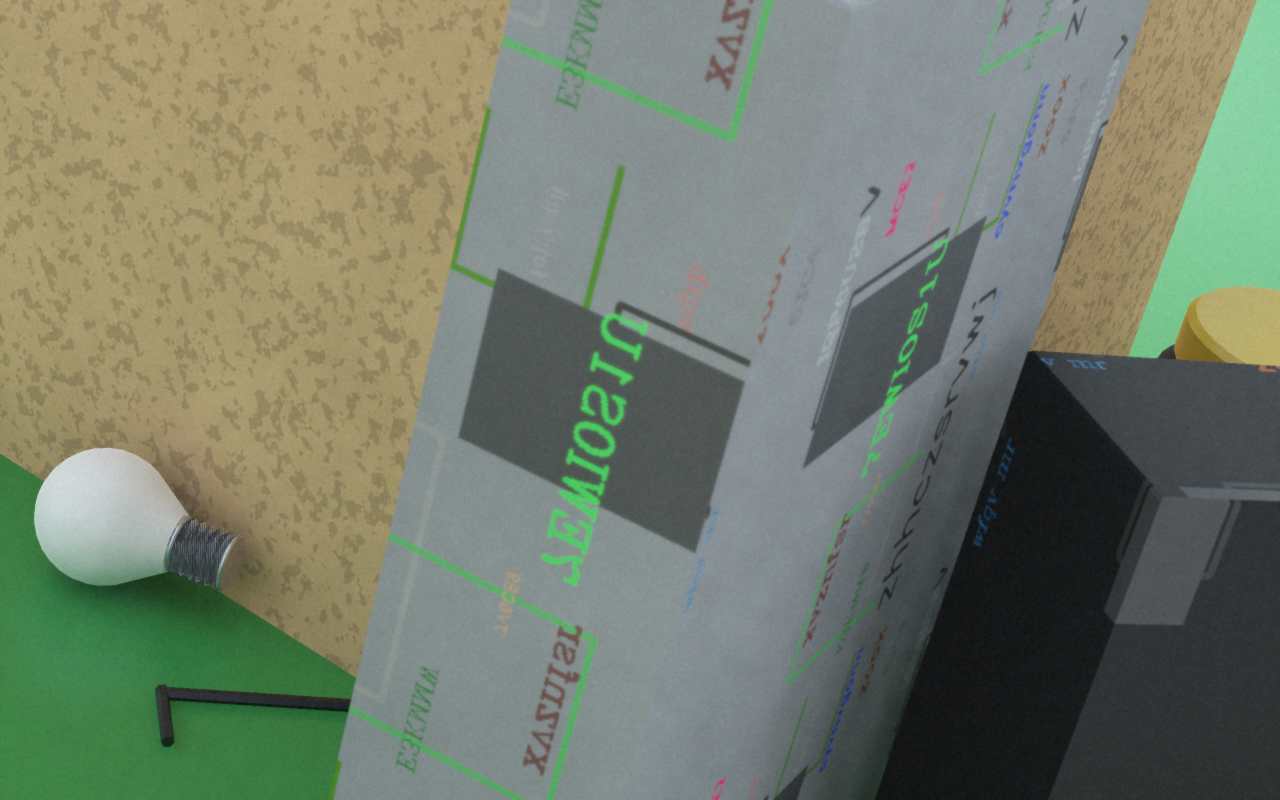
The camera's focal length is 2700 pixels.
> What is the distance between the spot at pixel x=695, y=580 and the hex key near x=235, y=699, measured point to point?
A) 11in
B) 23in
A) 11in
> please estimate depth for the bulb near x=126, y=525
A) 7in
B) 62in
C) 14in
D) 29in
D) 29in
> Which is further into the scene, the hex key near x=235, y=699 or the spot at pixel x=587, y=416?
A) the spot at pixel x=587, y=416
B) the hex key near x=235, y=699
B) the hex key near x=235, y=699
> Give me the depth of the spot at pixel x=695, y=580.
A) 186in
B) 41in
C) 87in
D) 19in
D) 19in
